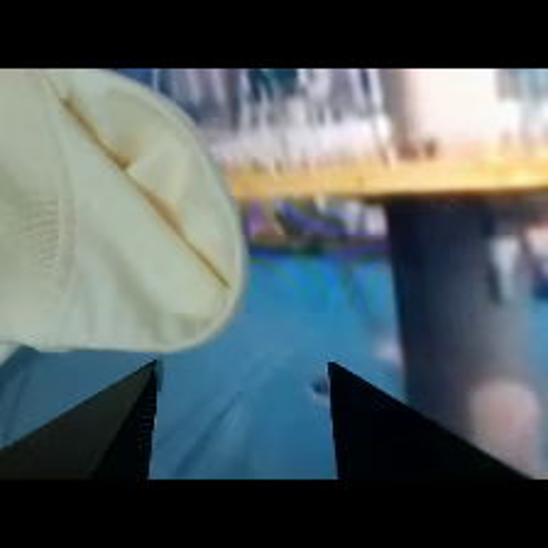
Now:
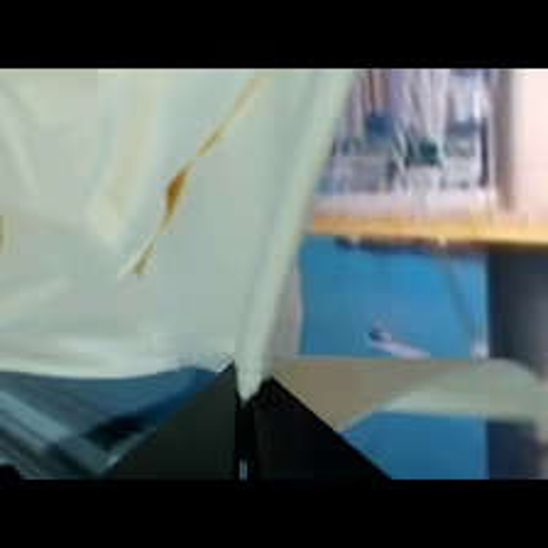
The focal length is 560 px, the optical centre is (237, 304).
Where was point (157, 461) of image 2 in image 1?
on the gripper
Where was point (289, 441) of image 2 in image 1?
on the gripper
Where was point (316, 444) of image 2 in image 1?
on the gripper
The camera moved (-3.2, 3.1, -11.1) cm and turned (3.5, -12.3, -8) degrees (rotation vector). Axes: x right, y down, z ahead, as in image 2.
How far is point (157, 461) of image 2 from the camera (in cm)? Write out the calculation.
In image 1: it moves with the camera, so can't triangulate
Depth by eye ≈ 12.7 cm
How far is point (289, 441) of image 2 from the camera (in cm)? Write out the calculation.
In image 1: it moves with the camera, so can't triangulate
Depth by eye ≈ 13.5 cm
